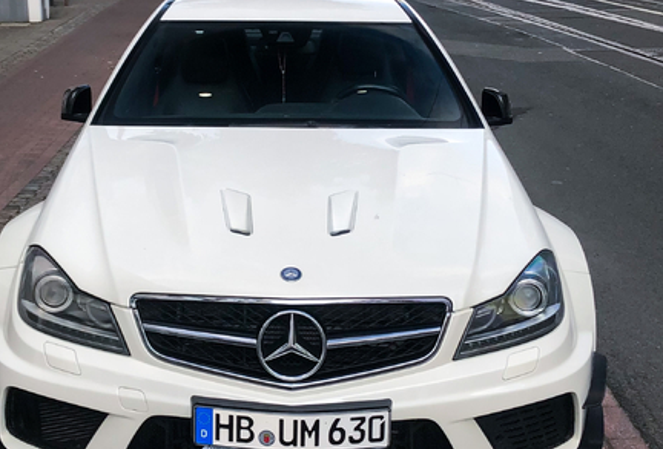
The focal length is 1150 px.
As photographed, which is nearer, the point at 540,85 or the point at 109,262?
the point at 109,262

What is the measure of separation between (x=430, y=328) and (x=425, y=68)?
2067 millimetres

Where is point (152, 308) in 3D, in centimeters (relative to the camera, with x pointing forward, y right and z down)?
(327, -51, 24)

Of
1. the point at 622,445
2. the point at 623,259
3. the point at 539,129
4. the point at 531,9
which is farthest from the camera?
the point at 531,9

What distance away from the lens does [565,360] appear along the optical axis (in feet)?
11.2

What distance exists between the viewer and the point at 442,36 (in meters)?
18.2

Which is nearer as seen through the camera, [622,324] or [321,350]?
[321,350]

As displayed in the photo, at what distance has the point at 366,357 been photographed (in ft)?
10.7

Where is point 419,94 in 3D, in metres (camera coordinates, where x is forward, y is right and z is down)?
(4.97, 0.38, -0.56)

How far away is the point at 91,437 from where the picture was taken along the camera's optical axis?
3.27 metres

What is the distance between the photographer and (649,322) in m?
5.57

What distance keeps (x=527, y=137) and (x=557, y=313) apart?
6.86m

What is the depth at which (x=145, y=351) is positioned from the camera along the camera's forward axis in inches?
127

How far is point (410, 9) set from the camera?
18.2 feet

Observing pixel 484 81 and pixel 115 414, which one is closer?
pixel 115 414

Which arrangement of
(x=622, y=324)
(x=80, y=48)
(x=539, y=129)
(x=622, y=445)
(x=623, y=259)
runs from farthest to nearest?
(x=80, y=48), (x=539, y=129), (x=623, y=259), (x=622, y=324), (x=622, y=445)

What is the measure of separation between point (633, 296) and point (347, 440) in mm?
3139

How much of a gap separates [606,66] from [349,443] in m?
12.2

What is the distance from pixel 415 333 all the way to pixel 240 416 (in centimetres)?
55

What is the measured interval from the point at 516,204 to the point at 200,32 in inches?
77.8

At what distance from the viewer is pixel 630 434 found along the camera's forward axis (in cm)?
434

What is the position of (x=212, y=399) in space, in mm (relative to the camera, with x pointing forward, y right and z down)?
(3173, -332, 488)

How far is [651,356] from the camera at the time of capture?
16.9 feet
